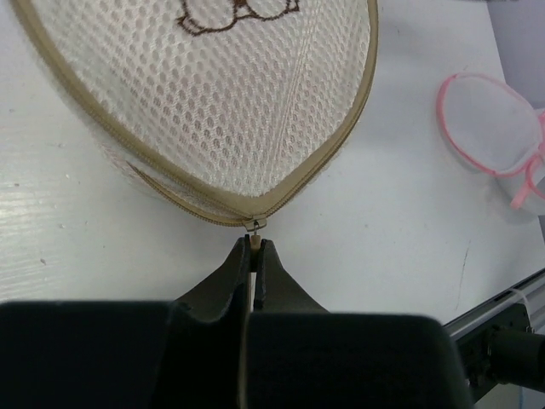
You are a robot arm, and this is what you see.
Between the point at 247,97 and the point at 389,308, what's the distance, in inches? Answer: The vector from the point at 247,97 to the point at 389,308 has a length of 11.9 inches.
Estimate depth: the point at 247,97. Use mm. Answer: The z-distance from the camera to the point at 247,97 is 130 millimetres.
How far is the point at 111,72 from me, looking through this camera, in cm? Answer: The point at 111,72 appears at a camera distance of 11.3 centimetres.
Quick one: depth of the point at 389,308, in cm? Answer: The depth of the point at 389,308 is 35.3 centimetres.
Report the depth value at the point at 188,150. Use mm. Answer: In this image, the depth of the point at 188,150 is roughly 123 millimetres.
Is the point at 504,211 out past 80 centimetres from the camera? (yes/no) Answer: No.
